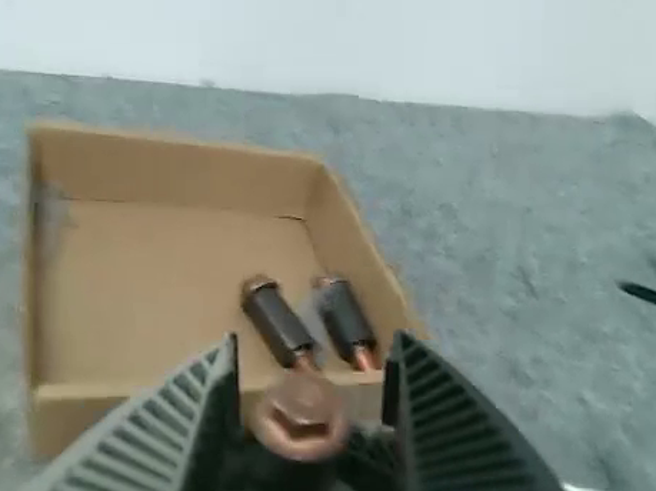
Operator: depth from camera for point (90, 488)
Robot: about 8.6 centimetres
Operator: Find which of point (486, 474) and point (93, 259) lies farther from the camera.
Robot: point (93, 259)
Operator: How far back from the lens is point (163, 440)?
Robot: about 9.7 centimetres
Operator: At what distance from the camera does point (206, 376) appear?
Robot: about 11.8 centimetres
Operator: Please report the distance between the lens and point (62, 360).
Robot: about 27.1 centimetres
